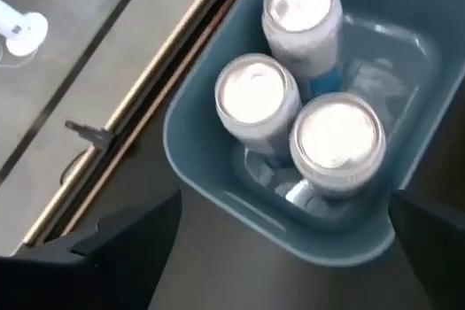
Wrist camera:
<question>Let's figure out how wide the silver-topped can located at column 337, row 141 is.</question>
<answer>Something like 6.1 centimetres.</answer>
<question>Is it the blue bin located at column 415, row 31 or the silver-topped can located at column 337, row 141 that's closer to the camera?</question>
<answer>It's the silver-topped can.</answer>
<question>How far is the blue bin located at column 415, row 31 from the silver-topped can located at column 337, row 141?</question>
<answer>About 21.2 centimetres.</answer>
